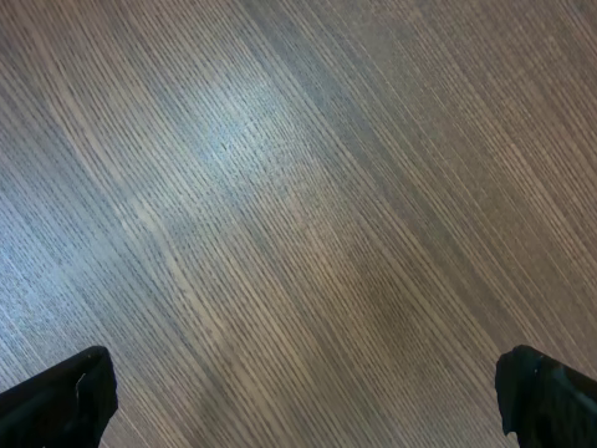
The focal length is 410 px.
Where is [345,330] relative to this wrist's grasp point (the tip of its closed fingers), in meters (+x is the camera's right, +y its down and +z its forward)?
(0.021, 0.020, 0.109)

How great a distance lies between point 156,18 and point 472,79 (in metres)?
0.165

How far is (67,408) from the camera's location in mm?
79

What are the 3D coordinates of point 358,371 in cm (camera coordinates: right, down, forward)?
(3.1, 7.5, 20.4)

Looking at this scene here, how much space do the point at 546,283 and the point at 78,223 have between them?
0.242 m

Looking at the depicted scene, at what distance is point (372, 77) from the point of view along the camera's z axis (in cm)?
20.6

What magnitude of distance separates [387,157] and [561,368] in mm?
144

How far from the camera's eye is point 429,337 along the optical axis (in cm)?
20.5

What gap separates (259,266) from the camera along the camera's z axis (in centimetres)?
20.5

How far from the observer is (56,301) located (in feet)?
0.668

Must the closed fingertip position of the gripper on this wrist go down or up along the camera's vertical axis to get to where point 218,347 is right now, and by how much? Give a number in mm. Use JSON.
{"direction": "down", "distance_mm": 28}

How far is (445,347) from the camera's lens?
8.07 inches

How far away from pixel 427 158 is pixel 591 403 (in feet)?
0.510

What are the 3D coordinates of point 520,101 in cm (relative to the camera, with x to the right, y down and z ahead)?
(11.7, -6.4, 20.7)

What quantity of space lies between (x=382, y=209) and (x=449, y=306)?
6.1 cm

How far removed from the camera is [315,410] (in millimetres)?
204

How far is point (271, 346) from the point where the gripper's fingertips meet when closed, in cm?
11.4

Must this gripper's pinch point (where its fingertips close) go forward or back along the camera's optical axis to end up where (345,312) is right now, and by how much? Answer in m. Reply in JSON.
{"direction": "forward", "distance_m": 0.110}

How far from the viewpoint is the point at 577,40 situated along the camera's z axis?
208mm

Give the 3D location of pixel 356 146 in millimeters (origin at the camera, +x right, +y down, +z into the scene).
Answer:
(30, -40, 206)

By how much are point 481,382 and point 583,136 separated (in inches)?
5.54

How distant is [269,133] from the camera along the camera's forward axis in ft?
0.674
